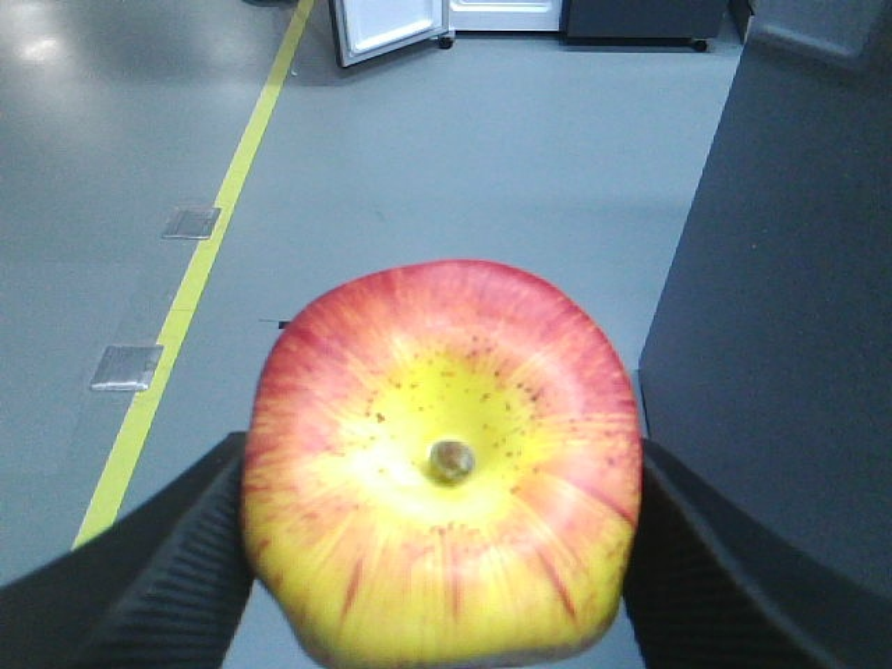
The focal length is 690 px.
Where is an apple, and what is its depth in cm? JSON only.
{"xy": [441, 495], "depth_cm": 10.7}
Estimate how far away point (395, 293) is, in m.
0.123
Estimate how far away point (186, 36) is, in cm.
235.1
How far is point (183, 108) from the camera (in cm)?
206.0
